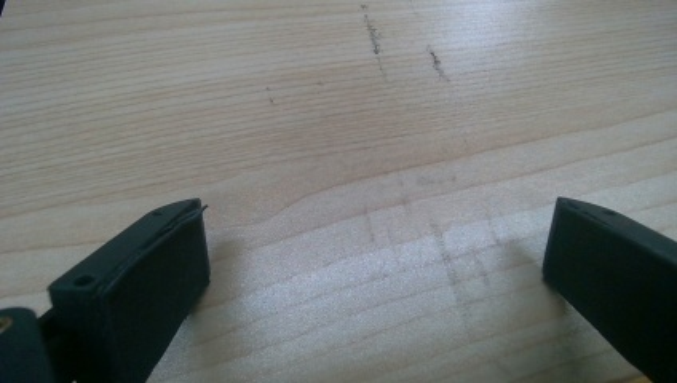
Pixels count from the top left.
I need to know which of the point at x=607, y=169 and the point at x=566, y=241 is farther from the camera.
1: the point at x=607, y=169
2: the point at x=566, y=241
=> 1: the point at x=607, y=169
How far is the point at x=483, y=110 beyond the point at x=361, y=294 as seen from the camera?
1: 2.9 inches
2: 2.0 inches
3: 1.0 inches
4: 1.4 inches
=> 3: 1.0 inches
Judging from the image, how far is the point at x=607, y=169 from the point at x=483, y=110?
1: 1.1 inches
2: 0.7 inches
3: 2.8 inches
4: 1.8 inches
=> 4: 1.8 inches
